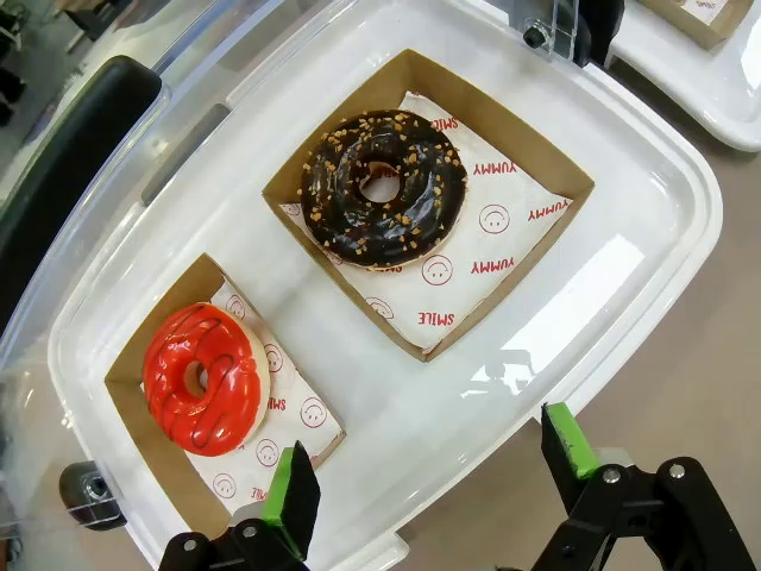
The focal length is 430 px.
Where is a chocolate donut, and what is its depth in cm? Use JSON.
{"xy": [373, 234], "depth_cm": 23.5}
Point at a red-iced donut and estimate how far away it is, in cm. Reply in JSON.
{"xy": [209, 422], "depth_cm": 23.0}
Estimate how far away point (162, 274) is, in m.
0.279
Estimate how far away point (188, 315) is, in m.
0.247
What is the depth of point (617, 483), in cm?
7.9
